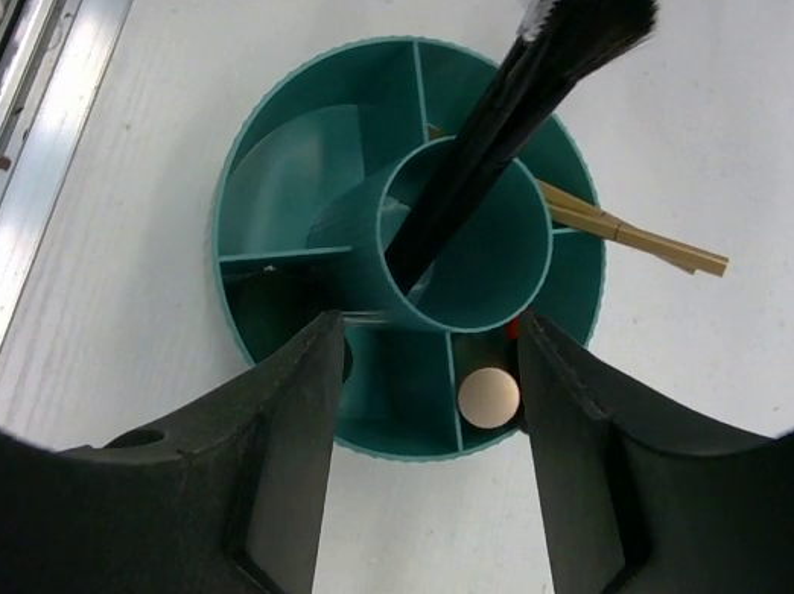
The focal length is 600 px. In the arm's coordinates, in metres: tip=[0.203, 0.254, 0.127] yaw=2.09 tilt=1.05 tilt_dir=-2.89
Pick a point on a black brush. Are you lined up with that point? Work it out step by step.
Black brush: pixel (604, 12)
Spot straight below the gripper: (300, 324)
Gap right in the image ≈ 0.033 m
Gap up in the image ≈ 0.076 m
Image right, in the arm's axes = (cos(yaw), sin(yaw)) = (cos(2.09), sin(2.09)) = (-0.496, 0.868)
Image up, in the arm's axes = (-sin(yaw), cos(yaw)) = (-0.868, -0.496)
Move = gap right × image right + gap up × image up = 0.033 × (-0.496, 0.868) + 0.076 × (-0.868, -0.496) = (-0.082, -0.009) m
Goal = tip + move = (0.203, 0.254) + (-0.082, -0.009) = (0.121, 0.245) m
Distance to move = √((-0.082)² + (-0.009)²) = 0.082 m
Lined up (within 0.02 m)? 0.082 ≥ 0.02, so no
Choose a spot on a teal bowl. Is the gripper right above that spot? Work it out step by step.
Teal bowl: pixel (333, 129)
Spot straight below the gripper: (300, 324)
Gap right in the image ≈ 0.007 m
Gap up in the image ≈ 0.086 m
Image right, in the arm's axes = (cos(yaw), sin(yaw)) = (cos(2.09), sin(2.09)) = (-0.496, 0.868)
Image up, in the arm's axes = (-sin(yaw), cos(yaw)) = (-0.868, -0.496)
Move = gap right × image right + gap up × image up = 0.007 × (-0.496, 0.868) + 0.086 × (-0.868, -0.496) = (-0.078, -0.037) m
Goal = tip + move = (0.203, 0.254) + (-0.078, -0.037) = (0.125, 0.217) m
Distance to move = √((-0.078)² + (-0.037)²) = 0.086 m
Lined up (within 0.02 m)? 0.086 ≥ 0.02, so no
